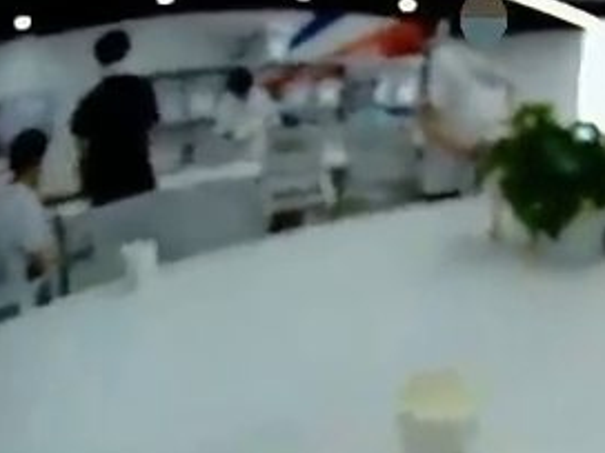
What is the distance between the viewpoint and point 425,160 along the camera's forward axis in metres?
1.66

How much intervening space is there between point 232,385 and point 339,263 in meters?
0.44

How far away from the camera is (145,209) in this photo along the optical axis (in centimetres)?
109.9

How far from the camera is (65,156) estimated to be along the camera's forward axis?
2846 millimetres

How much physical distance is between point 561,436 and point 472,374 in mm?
138

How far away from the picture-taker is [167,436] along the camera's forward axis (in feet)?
1.46

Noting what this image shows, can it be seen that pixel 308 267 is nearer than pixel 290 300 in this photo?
No

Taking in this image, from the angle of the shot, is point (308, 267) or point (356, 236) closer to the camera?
point (308, 267)

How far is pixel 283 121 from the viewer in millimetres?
5313

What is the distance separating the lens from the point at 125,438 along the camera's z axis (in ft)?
1.48

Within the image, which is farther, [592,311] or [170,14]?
[170,14]

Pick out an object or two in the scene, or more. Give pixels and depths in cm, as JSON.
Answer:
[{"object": "white table", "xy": [205, 394], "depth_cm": 51.6}, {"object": "potted plant", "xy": [561, 169], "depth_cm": 71.6}]

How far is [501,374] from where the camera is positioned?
466 millimetres

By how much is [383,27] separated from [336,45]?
71.2 cm

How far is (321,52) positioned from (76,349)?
530.0 centimetres

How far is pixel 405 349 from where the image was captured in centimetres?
55.1

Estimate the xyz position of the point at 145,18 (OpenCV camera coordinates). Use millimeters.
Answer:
(-1790, -2230, 4521)

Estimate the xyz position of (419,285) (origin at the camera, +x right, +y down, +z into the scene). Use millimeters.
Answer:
(192, 96, 758)
